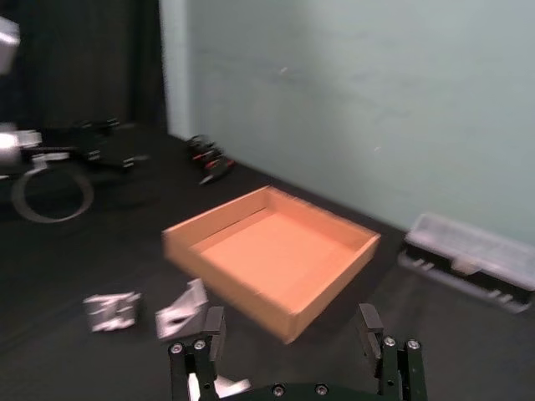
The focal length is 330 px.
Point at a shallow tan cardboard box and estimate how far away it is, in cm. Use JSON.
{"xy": [277, 255], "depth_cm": 45.0}
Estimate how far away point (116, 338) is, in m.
0.309
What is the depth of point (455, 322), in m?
0.376
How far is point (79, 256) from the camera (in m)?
0.404
